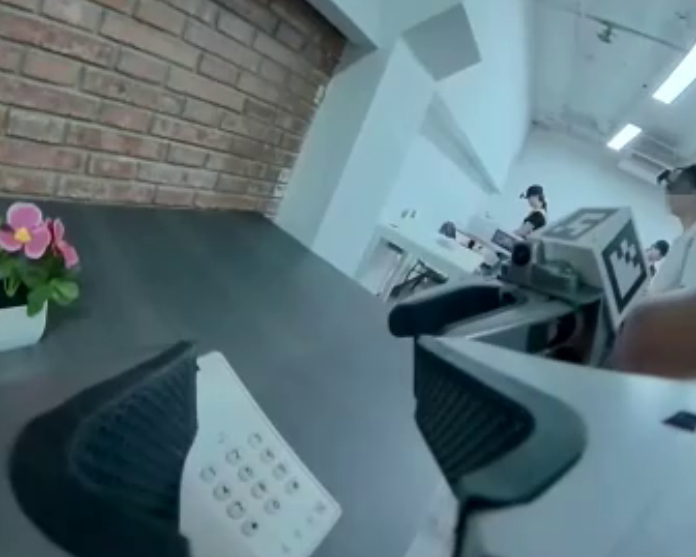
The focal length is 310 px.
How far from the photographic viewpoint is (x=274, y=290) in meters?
0.652

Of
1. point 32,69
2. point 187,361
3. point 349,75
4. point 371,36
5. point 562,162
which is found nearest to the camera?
point 187,361

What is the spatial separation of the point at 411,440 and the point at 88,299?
0.504 m

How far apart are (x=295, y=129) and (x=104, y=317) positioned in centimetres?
80.3

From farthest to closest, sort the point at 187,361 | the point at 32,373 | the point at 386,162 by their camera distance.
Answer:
the point at 386,162 → the point at 32,373 → the point at 187,361

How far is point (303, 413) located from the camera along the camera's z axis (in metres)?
0.425

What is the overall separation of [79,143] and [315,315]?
1.987 feet

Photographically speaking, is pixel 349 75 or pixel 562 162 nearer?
pixel 349 75

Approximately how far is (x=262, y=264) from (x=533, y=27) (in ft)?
11.594

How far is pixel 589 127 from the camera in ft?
13.097

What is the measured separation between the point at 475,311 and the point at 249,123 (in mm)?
776

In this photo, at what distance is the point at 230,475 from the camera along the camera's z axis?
11.07 inches

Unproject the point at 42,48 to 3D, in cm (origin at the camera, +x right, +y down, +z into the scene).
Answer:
(-53.4, -36.7, 29.1)

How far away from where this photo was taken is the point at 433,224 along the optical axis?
294.7 centimetres

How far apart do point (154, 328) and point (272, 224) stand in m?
0.622

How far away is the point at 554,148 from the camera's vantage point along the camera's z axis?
4.400m

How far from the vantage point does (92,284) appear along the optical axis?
385 mm

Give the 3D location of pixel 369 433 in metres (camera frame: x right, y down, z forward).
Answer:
(0.034, 0.220, 0.450)

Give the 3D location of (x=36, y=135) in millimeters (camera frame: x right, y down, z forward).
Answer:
(-586, -231, 376)

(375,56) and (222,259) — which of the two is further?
(375,56)

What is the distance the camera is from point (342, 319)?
683mm

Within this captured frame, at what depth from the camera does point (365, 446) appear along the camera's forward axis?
426 mm

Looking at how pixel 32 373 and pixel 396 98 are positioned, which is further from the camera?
pixel 396 98
